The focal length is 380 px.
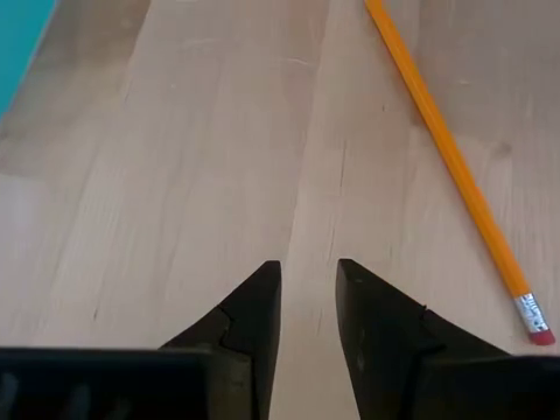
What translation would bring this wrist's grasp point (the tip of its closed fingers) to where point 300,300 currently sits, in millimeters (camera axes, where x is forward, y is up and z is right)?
(41, -16, 0)

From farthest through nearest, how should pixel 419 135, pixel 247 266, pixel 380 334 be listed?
1. pixel 419 135
2. pixel 247 266
3. pixel 380 334

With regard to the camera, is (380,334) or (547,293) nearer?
(380,334)

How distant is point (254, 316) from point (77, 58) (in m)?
0.176

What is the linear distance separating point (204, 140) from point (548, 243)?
0.156 metres

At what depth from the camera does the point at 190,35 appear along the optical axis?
190mm

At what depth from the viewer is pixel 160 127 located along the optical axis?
173 millimetres

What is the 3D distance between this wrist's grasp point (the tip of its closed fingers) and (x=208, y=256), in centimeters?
5.9

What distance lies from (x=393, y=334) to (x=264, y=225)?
9.9 centimetres

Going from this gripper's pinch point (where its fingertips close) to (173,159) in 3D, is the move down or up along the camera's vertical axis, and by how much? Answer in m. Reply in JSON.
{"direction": "up", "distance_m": 0.043}

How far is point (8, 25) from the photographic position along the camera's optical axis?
0.533 feet

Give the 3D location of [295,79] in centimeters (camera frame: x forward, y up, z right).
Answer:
(18.3, 6.3, 0.7)

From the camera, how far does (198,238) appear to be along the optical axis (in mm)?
157

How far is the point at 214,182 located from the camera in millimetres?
165

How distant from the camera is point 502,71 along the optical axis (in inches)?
7.36

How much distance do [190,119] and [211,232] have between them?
0.055 m

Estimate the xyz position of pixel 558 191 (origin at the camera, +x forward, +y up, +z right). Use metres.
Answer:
(0.168, 0.008, 0.123)

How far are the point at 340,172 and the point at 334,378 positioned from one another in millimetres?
85

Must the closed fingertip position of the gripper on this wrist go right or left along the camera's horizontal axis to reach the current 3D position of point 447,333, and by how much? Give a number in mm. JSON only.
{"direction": "right", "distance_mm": 21}

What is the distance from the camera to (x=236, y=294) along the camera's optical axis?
81 millimetres

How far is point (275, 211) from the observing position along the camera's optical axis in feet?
0.531

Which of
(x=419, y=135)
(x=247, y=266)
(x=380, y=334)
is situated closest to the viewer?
(x=380, y=334)

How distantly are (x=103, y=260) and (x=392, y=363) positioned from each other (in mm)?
127

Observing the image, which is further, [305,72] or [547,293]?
[305,72]

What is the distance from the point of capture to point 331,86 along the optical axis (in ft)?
0.597

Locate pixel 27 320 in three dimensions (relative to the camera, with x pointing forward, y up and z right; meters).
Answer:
(0.144, -0.043, -0.099)

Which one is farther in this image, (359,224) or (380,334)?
(359,224)
